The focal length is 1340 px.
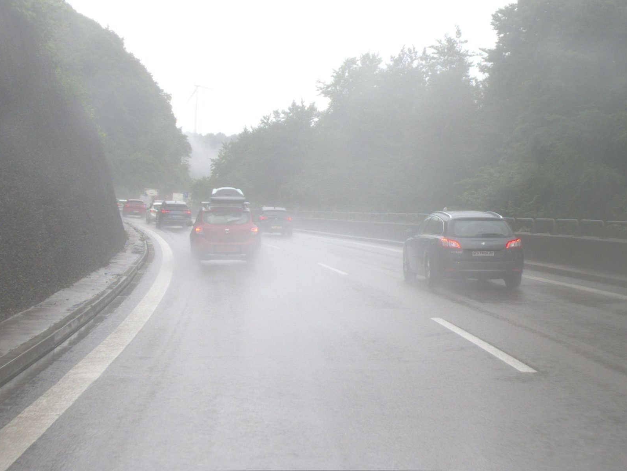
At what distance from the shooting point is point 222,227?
32.0 meters

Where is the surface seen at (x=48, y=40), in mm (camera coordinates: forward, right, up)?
(27743, -5486, 3999)

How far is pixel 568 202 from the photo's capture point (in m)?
55.9

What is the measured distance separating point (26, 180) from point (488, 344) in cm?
793

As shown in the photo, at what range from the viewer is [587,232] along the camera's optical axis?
180ft

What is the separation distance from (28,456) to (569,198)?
49.3 meters

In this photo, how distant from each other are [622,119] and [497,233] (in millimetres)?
33708

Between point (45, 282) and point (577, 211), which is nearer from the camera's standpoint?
point (45, 282)

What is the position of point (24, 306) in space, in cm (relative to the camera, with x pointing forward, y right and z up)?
(1662, -357, -87)

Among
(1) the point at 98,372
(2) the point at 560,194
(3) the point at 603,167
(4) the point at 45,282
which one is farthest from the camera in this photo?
(2) the point at 560,194

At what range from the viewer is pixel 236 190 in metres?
32.3

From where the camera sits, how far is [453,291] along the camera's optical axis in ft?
78.9

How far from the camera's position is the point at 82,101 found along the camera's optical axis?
32.4 m

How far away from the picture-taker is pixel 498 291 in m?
24.0

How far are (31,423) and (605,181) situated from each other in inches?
1884

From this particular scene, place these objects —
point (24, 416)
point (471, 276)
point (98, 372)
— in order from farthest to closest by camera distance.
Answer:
1. point (471, 276)
2. point (98, 372)
3. point (24, 416)

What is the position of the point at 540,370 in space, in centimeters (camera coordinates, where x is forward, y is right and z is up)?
(1257, 213, -125)

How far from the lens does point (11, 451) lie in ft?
27.5

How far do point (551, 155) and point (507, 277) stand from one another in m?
42.5

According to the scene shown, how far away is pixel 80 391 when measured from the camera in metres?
10.9

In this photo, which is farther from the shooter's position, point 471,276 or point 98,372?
point 471,276

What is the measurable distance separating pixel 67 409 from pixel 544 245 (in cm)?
1511

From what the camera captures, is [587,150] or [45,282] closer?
[45,282]
